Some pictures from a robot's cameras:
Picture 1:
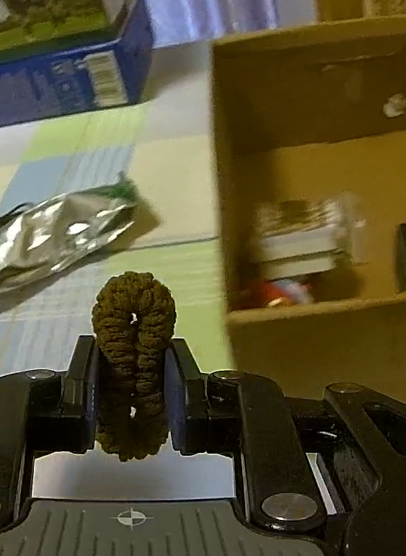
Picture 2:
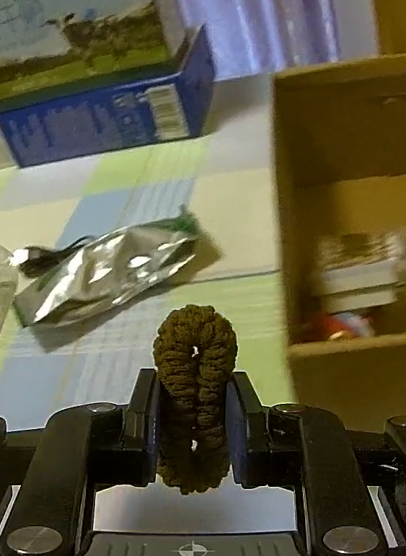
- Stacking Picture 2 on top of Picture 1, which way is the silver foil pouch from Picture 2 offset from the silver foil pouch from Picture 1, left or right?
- right
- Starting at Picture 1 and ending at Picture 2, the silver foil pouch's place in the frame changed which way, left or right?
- right
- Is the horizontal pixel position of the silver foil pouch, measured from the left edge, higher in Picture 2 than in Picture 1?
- yes
